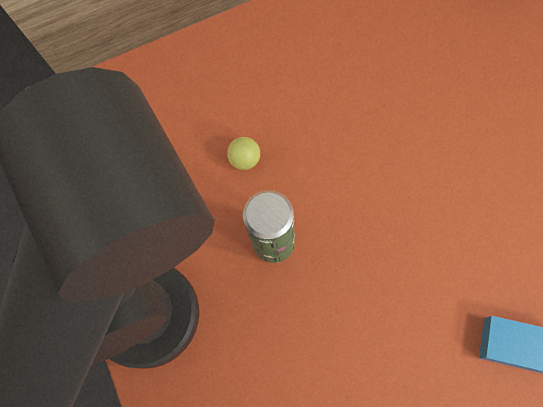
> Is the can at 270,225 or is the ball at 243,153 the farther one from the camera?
The ball
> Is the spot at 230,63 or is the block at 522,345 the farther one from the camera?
The spot at 230,63
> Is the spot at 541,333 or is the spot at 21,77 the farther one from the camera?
The spot at 21,77
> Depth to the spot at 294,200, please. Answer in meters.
0.71 metres
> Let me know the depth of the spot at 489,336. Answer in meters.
0.62 metres
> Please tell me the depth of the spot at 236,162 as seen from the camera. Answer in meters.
0.69 metres
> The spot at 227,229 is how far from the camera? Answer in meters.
0.70 metres
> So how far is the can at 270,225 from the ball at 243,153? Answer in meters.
0.16 metres
